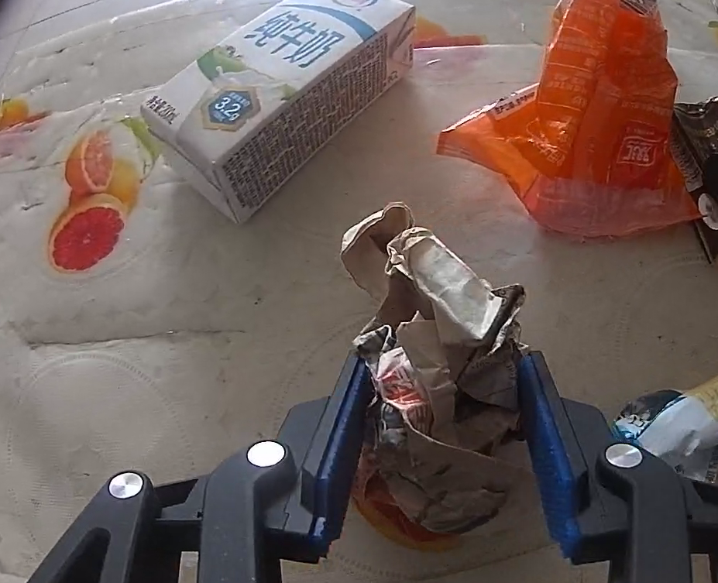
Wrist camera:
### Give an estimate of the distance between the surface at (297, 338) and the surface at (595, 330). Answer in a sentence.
From the surface at (297, 338) to the surface at (595, 330) it is 10.7 centimeters.

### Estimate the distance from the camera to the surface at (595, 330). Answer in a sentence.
Measured from the camera, the surface at (595, 330) is 15.9 centimeters away.

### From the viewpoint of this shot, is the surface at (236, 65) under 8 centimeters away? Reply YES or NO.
NO

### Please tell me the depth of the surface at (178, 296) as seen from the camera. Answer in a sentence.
The distance from the camera to the surface at (178, 296) is 17.3 centimeters.

